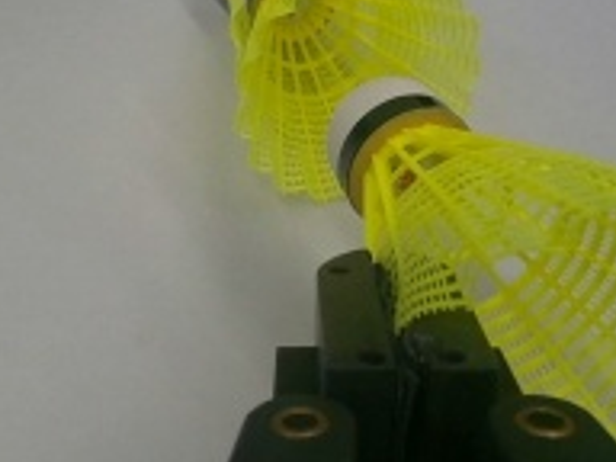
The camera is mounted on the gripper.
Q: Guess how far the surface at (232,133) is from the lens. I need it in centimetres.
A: About 20.5 centimetres from the camera.
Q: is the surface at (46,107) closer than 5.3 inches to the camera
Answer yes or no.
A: no
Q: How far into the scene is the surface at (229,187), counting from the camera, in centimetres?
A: Estimated at 19.2 centimetres.
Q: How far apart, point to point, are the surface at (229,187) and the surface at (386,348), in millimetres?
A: About 117 millimetres, straight-line.
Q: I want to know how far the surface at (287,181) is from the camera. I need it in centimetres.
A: 19.2 centimetres.
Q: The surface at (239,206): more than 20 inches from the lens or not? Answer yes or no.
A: no
